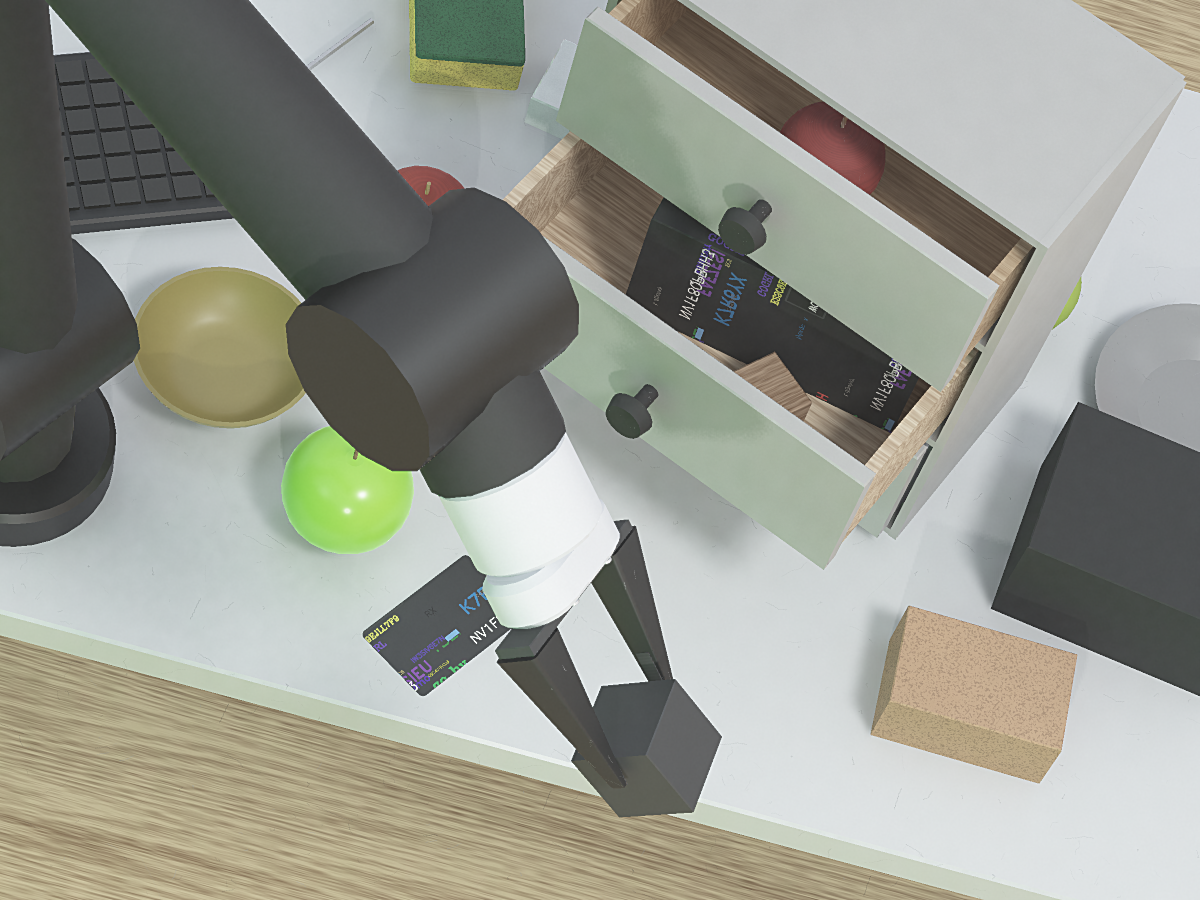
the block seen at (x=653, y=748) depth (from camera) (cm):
160
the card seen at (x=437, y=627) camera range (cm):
198
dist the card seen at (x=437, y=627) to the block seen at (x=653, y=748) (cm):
40
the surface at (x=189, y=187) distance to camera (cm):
209
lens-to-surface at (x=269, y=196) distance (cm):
151
